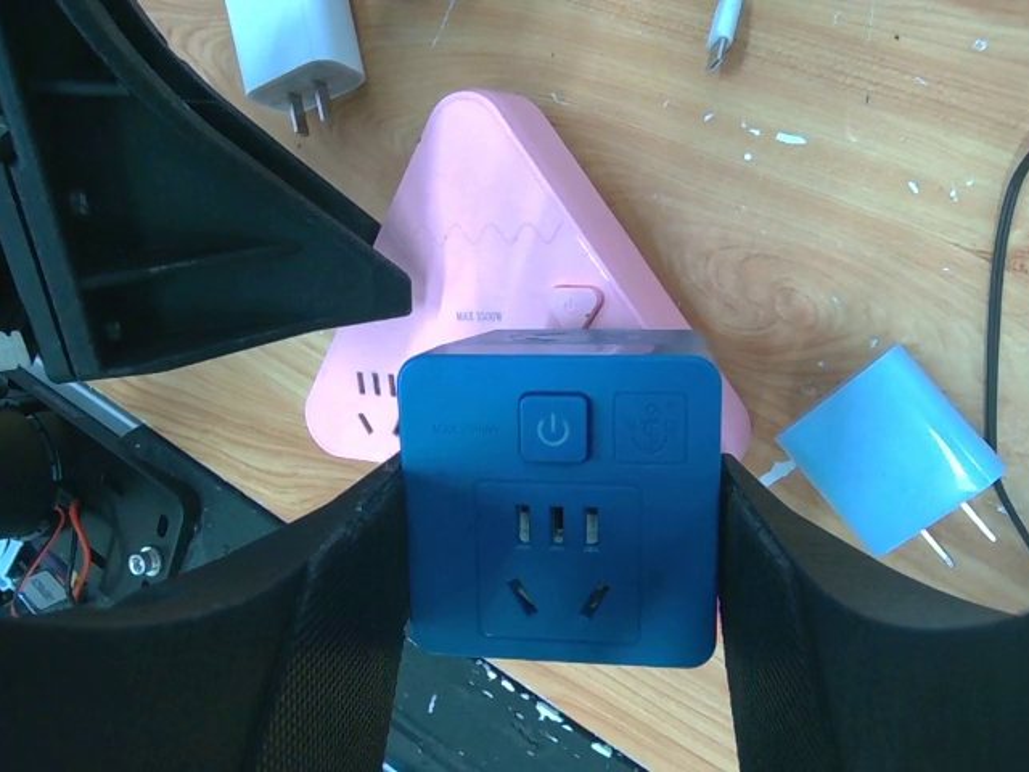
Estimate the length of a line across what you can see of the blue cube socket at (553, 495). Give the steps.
Real size ~ 5.7 cm
Edges: (407, 493), (717, 499)
Size in the image = sqrt((717 - 407)**2 + (499 - 493)**2) = 310 px
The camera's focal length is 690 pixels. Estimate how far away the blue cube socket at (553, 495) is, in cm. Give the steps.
Distance = focal length * real size / size in the image = 690 * 5.7 / 310 = 12.7 cm
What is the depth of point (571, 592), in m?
0.13
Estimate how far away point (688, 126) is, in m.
0.22
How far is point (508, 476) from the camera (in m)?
0.12
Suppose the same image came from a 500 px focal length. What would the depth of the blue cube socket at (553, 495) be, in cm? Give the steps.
Distance = focal length * real size / size in the image = 500 * 5.7 / 310 = 9.2 cm
